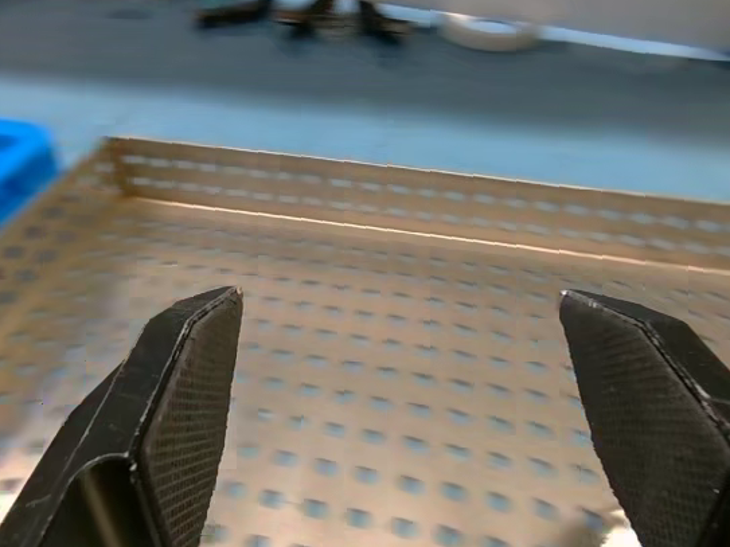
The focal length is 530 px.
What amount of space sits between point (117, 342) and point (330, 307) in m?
0.092

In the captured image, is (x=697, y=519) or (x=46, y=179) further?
(x=46, y=179)

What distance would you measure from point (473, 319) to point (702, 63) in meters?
0.369

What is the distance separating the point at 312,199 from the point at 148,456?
232 mm

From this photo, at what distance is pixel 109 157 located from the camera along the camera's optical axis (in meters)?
0.274

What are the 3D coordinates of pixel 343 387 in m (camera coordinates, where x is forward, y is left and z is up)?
(0.205, 0.009, -0.044)

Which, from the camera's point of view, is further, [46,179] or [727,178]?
[727,178]

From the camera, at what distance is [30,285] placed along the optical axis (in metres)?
0.232

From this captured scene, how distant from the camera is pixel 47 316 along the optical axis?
230 millimetres

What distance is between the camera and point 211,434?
0.081 meters

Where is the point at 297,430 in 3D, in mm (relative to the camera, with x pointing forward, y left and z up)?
(191, 24, -57)

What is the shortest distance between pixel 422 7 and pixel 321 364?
0.466 meters

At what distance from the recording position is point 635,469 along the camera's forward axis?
79 millimetres

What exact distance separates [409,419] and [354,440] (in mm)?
22

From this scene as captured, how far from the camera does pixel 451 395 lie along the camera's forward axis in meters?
0.204

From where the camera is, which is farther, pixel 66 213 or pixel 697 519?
pixel 66 213

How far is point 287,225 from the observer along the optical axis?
280 millimetres

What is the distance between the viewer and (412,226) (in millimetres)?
277

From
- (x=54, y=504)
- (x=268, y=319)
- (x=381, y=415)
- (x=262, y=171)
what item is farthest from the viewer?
(x=262, y=171)

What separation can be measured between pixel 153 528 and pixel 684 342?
0.241 ft

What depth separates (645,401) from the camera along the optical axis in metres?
0.076

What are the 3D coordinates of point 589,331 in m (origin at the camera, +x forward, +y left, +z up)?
(0.093, -0.039, -0.010)

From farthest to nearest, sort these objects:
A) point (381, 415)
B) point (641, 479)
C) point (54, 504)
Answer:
point (381, 415), point (641, 479), point (54, 504)
